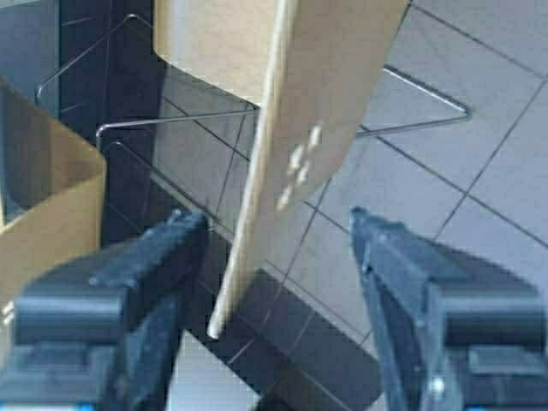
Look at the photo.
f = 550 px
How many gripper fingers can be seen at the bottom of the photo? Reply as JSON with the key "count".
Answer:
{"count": 2}
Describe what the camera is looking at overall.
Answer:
The view is tilted, with dark gripper fingers in the foreground. Beyond them are tan, wood-like curved panels with shiny metal legs, which look like chairs. They stand on a floor of light and dark grey tiles.
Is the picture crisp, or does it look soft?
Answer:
Soft and somewhat blurry
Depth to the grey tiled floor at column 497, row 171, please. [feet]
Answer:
4 feet.
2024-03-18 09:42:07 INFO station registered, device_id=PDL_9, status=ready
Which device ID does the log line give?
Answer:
The device ID in the log line is PDL_9.
